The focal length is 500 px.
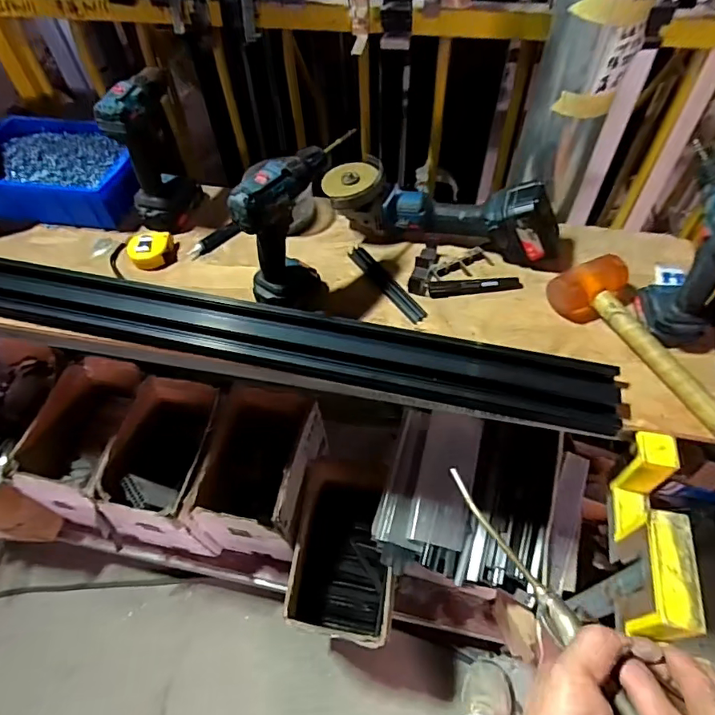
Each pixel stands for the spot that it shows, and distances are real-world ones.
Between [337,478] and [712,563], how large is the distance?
106.3cm

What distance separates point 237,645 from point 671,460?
1188mm

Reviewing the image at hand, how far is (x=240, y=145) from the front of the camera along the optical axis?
109.5 centimetres

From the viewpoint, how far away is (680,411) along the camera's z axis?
25.66 inches

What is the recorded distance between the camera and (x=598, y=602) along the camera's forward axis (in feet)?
2.27

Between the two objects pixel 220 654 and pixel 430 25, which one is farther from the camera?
pixel 220 654

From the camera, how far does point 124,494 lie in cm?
106.3

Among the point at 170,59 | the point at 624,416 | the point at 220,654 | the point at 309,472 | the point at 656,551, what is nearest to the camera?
the point at 656,551

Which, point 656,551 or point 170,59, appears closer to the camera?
point 656,551

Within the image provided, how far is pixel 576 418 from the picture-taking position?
2.180ft

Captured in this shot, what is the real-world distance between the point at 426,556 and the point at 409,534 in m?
0.05

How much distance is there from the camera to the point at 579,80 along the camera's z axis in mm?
687

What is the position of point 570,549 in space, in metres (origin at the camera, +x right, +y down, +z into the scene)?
(0.413, 0.373, 0.969)

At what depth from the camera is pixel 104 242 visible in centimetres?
85.7

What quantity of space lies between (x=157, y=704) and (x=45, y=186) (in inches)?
48.27

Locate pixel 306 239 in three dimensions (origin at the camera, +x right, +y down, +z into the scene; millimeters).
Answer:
(-85, -197, 832)

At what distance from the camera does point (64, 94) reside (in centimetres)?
110.2

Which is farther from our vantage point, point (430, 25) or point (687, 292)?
point (430, 25)

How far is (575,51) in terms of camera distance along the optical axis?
2.183ft

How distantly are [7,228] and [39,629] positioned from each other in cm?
109.4

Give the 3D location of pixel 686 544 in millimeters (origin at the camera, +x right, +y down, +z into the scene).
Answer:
(373, 212, 565)

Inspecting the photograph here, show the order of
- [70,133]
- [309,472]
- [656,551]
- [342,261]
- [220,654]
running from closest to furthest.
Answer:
1. [656,551]
2. [342,261]
3. [70,133]
4. [309,472]
5. [220,654]

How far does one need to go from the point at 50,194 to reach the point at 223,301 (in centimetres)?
34.8
